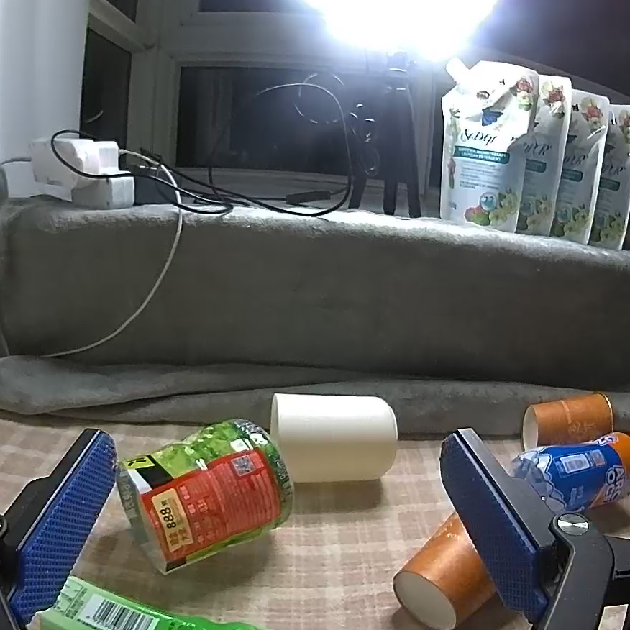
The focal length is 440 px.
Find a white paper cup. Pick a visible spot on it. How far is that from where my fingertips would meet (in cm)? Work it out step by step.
Where the fingertips would meet: pixel (277, 426), depth ≈ 13.1 cm
White paper cup: pixel (328, 437), depth ≈ 32.6 cm
Ahead = object depth − fingertip depth = 32.6 − 13.1 = 19.5 cm
Right of the fingertips ≈ 3.8 cm
Down from the fingertips ≈ 6.1 cm
Straight-line distance = √(ahead² + right² + down²) = √(19.5² + 3.8² + 6.1²) = 20.8 cm
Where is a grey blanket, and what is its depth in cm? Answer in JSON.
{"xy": [24, 385], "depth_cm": 39.2}
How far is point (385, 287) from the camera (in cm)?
42.1
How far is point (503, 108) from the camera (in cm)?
46.6
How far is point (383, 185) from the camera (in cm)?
49.2
